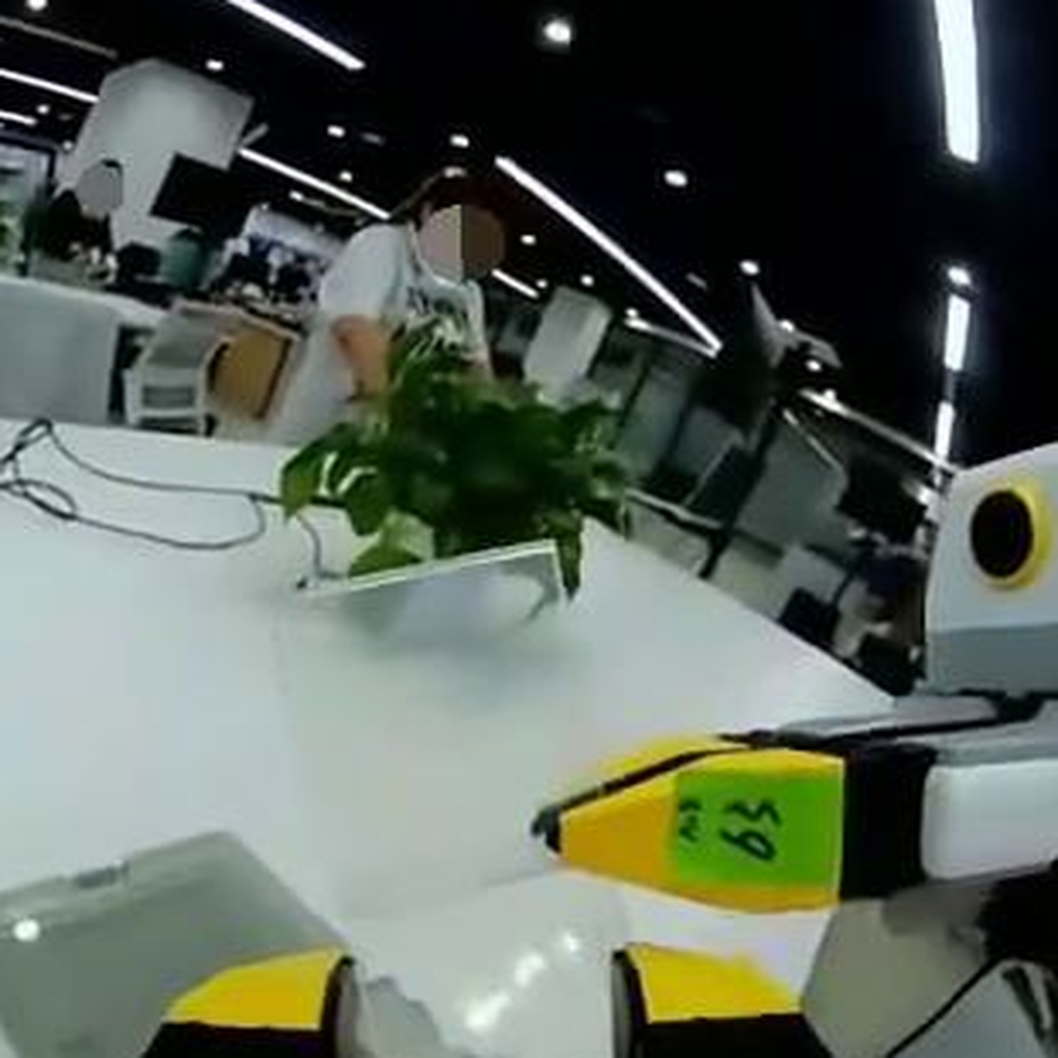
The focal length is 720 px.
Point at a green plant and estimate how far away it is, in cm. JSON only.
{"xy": [465, 462], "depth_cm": 65.3}
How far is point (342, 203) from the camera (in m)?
4.770
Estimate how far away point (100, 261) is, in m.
2.995
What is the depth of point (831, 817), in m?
0.105
